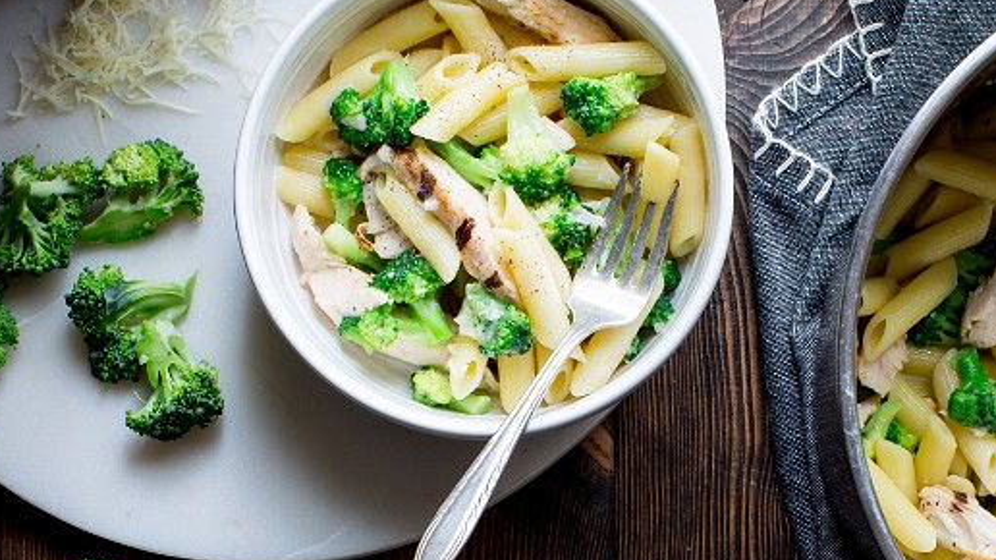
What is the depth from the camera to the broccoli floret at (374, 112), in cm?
84.3
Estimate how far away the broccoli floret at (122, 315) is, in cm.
87.6
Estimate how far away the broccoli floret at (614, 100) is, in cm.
83.9
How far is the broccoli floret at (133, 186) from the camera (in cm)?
87.3
